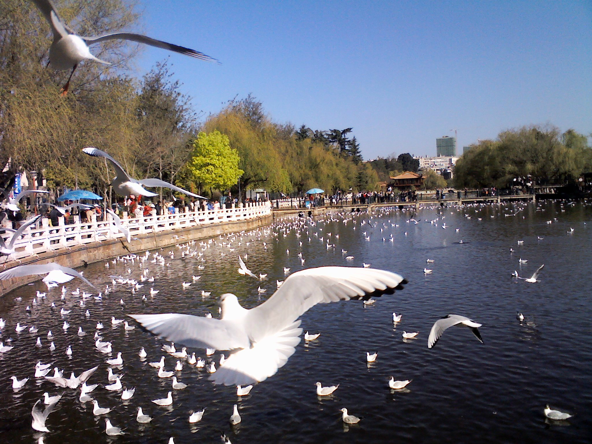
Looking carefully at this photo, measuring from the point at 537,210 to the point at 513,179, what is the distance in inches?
1057

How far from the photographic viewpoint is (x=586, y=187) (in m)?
56.8

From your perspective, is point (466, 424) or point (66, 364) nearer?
point (466, 424)

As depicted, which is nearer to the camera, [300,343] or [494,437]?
[494,437]

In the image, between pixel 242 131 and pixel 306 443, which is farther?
pixel 242 131

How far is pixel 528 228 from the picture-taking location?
2511cm

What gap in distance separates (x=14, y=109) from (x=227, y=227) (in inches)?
624

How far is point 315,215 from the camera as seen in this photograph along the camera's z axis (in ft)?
152

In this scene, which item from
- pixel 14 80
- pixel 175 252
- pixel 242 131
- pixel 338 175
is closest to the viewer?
pixel 14 80

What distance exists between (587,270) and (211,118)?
36855 mm

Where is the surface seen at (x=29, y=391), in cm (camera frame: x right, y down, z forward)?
(-387, 246, 708)

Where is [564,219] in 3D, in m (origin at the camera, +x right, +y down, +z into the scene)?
(15.93, -0.16, 28.95)

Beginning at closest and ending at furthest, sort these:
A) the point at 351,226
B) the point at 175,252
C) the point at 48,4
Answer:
the point at 48,4 < the point at 175,252 < the point at 351,226

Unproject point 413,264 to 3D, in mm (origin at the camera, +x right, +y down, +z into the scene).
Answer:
(3816, 1385, 15859)

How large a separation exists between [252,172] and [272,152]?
4.18m

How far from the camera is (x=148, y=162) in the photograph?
32750mm

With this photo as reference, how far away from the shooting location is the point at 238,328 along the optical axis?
4.11 metres

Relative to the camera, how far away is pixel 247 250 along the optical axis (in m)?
21.4

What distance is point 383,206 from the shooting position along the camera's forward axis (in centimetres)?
5781

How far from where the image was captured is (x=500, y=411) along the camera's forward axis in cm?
605

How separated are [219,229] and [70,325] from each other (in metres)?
18.7

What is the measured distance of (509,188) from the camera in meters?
64.1

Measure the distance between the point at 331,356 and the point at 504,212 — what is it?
3508cm
